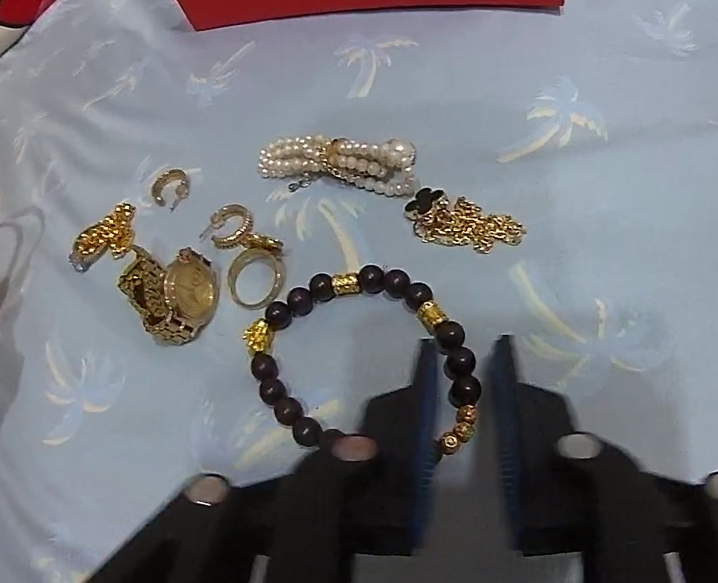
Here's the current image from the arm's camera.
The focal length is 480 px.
The distance from the camera to point (x=411, y=301) is 5.4 inches.
The distance from the camera to point (x=105, y=139) is 9.3 inches.
Point (x=621, y=439) appears at a camera distance of 4.2 inches.
Between point (x=531, y=239) and point (x=205, y=215), the more distant from the lens is point (x=205, y=215).
